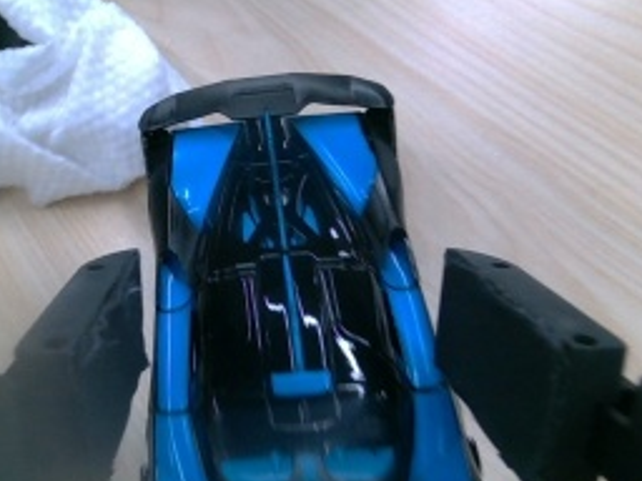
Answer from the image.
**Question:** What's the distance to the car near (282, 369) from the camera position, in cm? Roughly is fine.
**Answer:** 11 cm.

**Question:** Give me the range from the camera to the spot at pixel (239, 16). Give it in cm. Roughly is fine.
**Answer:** 22 cm.

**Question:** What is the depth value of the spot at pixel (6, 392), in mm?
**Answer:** 58 mm.

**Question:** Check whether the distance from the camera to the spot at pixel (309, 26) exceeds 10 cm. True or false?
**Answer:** True.

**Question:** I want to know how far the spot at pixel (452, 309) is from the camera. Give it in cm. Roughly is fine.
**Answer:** 10 cm.

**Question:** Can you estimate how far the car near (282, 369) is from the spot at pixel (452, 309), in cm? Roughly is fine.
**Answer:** 3 cm.

